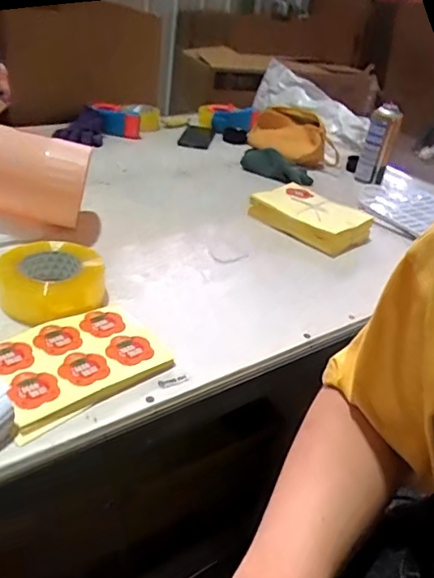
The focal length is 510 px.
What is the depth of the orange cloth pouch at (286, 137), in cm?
122.7
